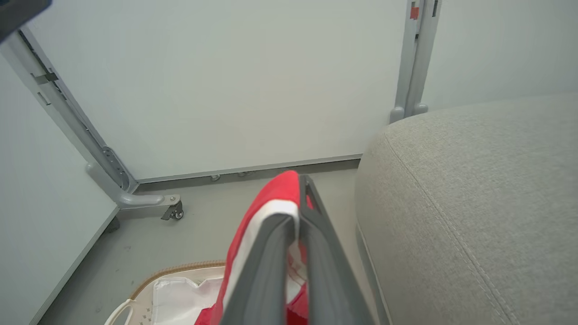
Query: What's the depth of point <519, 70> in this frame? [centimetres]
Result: 58.4 centimetres
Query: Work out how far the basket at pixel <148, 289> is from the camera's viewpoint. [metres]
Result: 0.423 metres
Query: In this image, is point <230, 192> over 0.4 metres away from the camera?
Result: Yes
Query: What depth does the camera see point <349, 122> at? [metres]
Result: 0.691 metres
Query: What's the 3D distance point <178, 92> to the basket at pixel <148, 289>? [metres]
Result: 0.498 metres
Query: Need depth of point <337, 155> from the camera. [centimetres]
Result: 76.4 centimetres
